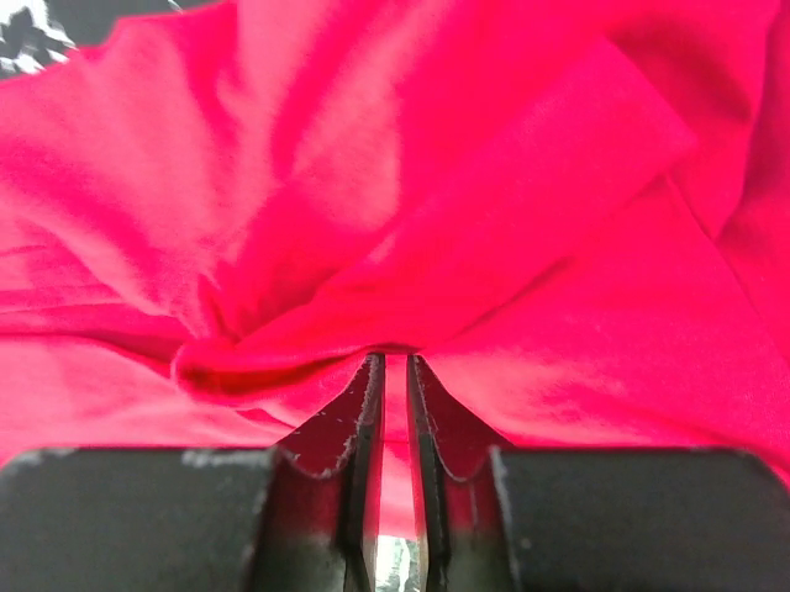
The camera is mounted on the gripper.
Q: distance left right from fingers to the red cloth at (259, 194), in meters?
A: 0.047 meters to the left
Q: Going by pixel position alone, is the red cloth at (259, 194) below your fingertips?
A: no
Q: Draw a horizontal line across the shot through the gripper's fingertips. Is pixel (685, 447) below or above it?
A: below
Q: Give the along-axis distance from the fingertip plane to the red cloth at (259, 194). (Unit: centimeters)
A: 5.7 centimeters
